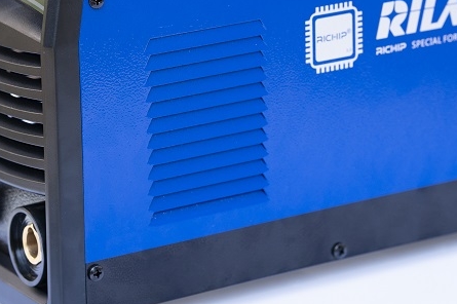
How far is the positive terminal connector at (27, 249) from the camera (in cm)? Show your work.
Endpoints: (28, 205), (29, 286)
Physical size ≈ 3.6 cm
Apparent size = √((29 − 28)² + (286 − 205)²) = 81 px
Focal length ≈ 2390 px
Distance = focal length × physical size / apparent size = 2390 × 3.6 / 81 = 106.2 cm
